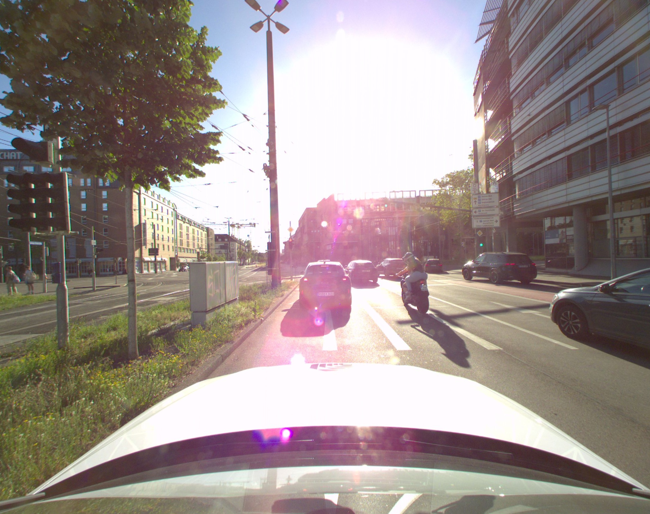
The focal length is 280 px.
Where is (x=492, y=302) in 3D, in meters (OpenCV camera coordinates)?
(5.57, 1.49, 9.13)

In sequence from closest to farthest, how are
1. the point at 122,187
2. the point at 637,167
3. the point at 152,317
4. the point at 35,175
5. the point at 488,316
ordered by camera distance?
the point at 122,187
the point at 35,175
the point at 488,316
the point at 152,317
the point at 637,167

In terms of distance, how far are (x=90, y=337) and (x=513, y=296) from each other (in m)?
13.0

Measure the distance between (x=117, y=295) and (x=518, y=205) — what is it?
28615mm

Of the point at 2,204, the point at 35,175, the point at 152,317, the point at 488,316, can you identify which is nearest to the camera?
the point at 35,175

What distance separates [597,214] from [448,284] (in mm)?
9863

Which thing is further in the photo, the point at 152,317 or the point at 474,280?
the point at 474,280

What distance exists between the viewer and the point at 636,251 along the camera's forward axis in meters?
14.0

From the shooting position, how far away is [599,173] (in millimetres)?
14471

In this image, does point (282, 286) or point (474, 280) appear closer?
point (282, 286)

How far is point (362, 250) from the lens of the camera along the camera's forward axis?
7886 centimetres

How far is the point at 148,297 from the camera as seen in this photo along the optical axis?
14769 mm

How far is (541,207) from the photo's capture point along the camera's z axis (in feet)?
61.7

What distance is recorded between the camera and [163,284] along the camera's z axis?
25.2 m

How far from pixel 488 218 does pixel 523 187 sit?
3.34m

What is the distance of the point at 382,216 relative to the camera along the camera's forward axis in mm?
77450

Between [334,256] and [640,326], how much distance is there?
74.2 meters

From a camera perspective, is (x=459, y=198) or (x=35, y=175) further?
(x=459, y=198)

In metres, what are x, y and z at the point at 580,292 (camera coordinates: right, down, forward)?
(4.64, 0.63, 4.95)

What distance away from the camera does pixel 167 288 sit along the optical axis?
1998cm

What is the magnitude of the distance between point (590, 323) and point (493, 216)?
21.3m

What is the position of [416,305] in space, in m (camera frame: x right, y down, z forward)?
(2.62, 1.39, 7.91)

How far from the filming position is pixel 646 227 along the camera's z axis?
649 inches
